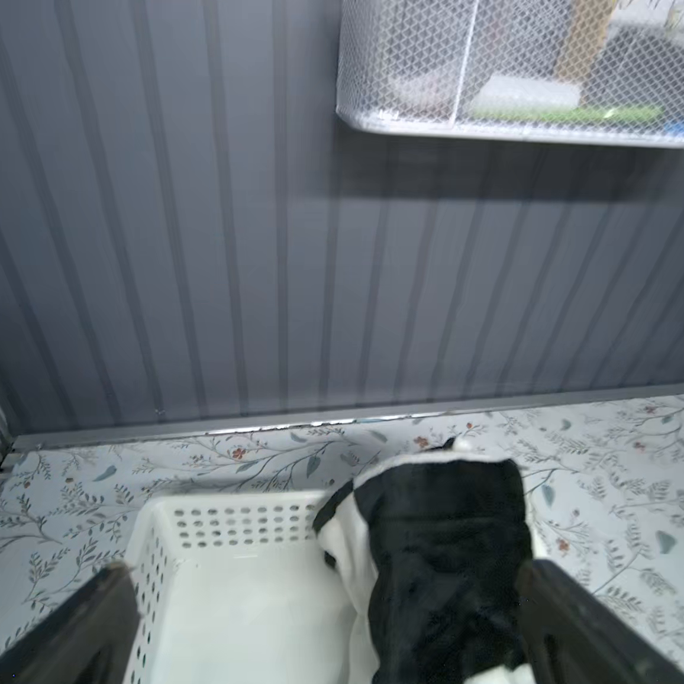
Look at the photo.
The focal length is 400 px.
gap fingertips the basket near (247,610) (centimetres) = 32.3
